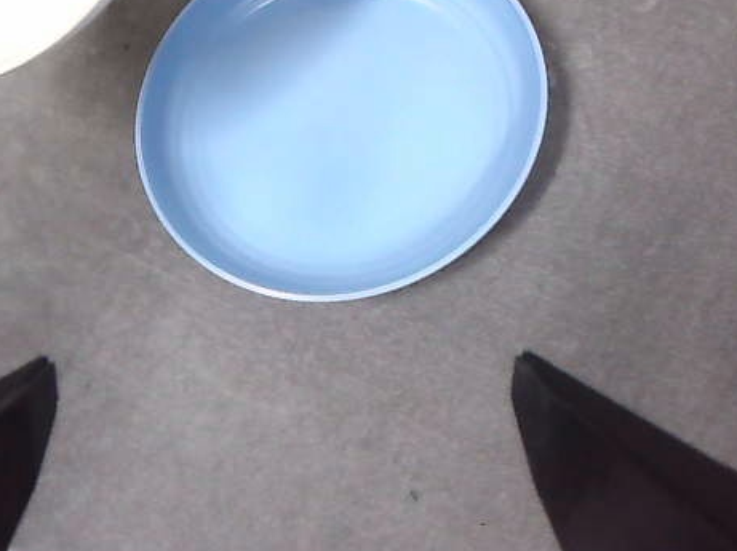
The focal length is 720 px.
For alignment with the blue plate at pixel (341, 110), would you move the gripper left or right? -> Right.
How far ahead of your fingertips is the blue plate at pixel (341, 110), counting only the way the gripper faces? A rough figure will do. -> Approx. 25 cm.
